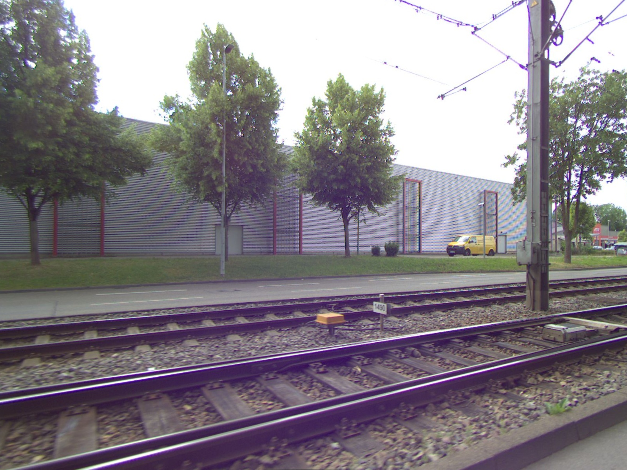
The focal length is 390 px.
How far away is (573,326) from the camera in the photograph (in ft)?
19.6

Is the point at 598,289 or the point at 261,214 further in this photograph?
the point at 261,214

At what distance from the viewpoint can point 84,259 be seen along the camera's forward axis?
19.3 meters

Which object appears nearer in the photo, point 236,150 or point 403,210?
point 236,150

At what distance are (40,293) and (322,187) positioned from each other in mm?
20196

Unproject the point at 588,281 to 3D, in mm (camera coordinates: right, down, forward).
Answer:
(10241, 1684, 14421)

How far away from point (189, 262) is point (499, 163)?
26179 mm

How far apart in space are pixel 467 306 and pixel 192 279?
12.9 metres

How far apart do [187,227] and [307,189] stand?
918cm

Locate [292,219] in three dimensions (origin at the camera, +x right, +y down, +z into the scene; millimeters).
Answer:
(-1798, -1291, 33136)

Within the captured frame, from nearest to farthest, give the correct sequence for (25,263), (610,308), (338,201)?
(610,308)
(25,263)
(338,201)

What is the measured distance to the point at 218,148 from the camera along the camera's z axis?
19602mm

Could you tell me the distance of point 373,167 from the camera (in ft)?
87.7

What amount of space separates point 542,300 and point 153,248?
959 inches

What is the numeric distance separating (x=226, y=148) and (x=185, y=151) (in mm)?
3092

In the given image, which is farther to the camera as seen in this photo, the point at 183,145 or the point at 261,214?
the point at 261,214

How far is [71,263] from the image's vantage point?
18.2 metres

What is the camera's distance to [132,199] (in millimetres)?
26165

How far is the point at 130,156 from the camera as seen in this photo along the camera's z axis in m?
19.5

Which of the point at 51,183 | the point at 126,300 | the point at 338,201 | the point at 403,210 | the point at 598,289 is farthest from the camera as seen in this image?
the point at 403,210

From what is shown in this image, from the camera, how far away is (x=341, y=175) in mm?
26151

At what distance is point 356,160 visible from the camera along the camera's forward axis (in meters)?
25.6

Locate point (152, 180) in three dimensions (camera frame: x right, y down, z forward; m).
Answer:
(-11.25, -3.66, 26.93)
